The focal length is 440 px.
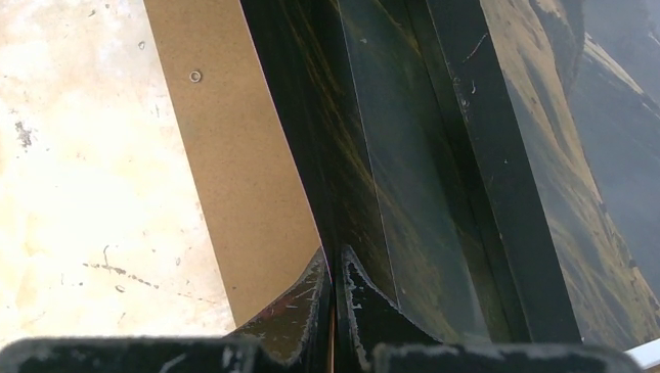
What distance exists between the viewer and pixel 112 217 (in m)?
0.188

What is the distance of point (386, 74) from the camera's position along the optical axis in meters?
0.185

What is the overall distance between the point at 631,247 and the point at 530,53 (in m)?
0.105

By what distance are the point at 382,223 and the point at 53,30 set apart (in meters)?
0.156

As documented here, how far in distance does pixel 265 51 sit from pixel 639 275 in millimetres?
202

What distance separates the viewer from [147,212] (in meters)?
0.189

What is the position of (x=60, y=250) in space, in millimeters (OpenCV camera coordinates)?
(-113, 27, 188)

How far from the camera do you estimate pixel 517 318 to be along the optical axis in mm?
193

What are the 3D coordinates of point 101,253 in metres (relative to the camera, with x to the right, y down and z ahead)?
(-0.096, 0.029, 0.189)

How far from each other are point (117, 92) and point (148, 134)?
0.069 feet

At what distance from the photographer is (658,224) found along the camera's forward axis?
0.673 ft

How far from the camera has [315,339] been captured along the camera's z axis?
7.9cm

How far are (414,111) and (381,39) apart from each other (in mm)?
33

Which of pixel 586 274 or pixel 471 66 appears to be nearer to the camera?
pixel 471 66

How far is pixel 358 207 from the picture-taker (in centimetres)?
18.6

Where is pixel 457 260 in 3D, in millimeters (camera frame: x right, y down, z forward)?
(56, 32, 191)

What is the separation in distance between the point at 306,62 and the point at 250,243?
79mm

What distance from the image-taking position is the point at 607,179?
0.660 ft

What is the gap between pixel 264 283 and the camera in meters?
0.190
